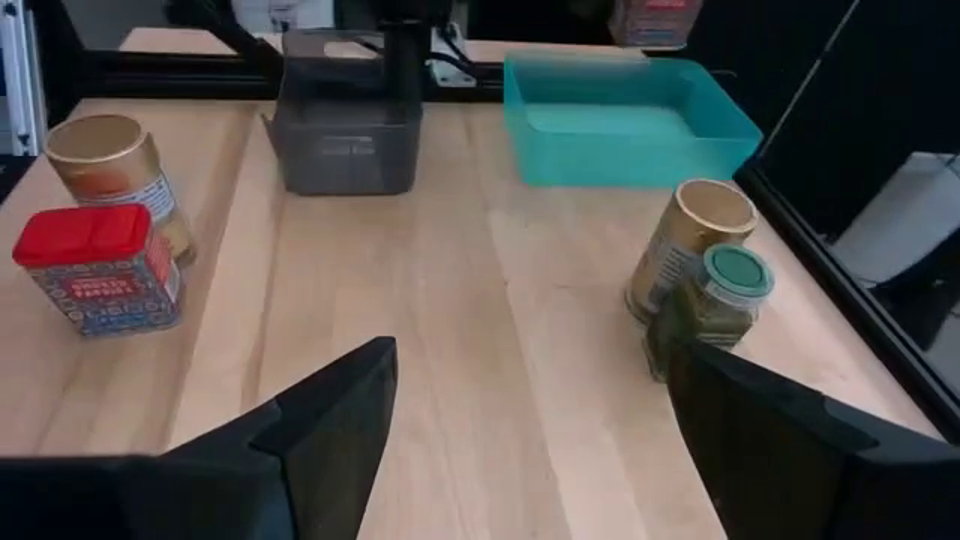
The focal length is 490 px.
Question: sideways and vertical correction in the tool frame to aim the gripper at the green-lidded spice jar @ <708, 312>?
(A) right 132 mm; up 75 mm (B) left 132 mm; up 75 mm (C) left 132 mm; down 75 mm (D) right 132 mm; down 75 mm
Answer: D

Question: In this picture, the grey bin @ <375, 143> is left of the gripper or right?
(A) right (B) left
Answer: B

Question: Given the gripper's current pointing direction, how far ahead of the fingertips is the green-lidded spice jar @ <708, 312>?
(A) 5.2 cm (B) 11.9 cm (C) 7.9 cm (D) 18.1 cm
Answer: D

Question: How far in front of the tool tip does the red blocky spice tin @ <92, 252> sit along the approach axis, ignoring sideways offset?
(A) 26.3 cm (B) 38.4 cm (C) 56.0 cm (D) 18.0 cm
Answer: D

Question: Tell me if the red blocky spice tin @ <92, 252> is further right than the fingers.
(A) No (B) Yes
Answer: A

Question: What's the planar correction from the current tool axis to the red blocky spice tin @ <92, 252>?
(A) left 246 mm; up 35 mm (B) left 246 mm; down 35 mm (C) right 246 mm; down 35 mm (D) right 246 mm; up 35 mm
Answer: B

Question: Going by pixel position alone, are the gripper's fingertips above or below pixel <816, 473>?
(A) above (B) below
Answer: A

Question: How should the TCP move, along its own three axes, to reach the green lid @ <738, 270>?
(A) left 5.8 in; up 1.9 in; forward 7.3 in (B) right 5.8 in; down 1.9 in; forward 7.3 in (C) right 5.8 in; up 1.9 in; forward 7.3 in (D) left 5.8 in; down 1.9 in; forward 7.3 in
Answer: B

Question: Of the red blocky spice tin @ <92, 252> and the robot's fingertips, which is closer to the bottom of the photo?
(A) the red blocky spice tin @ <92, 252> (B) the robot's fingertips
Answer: B

